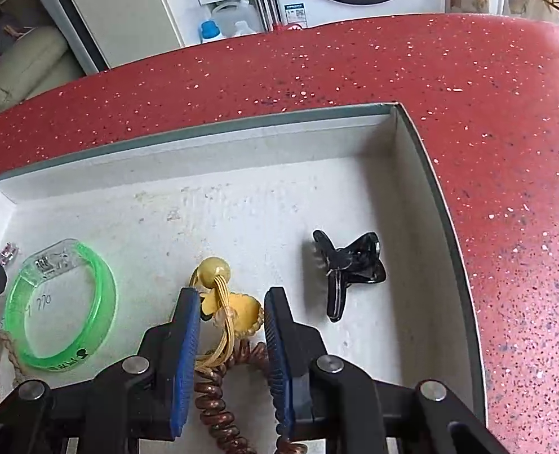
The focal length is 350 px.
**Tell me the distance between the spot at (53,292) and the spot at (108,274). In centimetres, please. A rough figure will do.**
about 4 centimeters

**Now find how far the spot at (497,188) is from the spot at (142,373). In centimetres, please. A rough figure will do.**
about 19 centimeters

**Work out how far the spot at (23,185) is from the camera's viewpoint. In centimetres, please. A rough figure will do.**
about 20 centimeters

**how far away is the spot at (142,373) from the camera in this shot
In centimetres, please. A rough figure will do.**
about 7 centimeters

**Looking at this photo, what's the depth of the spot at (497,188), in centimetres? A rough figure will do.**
about 17 centimeters

